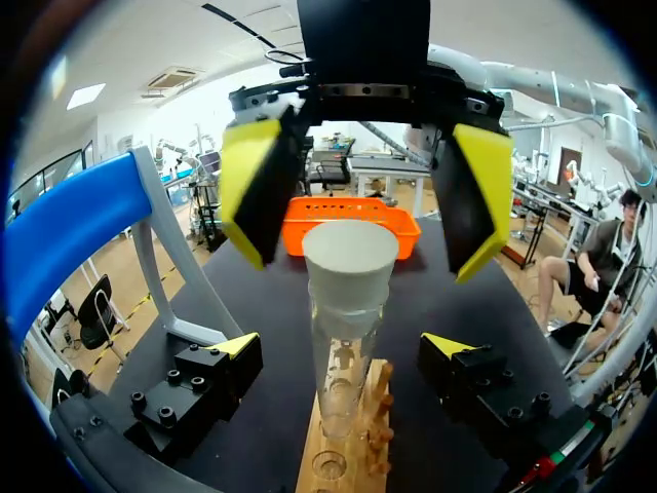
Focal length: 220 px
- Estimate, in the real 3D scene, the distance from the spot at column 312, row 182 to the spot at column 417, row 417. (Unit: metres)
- 2.46 metres.
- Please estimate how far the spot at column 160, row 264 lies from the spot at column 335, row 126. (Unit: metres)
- 4.33 metres.
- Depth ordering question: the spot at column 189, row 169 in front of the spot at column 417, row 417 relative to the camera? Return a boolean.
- False
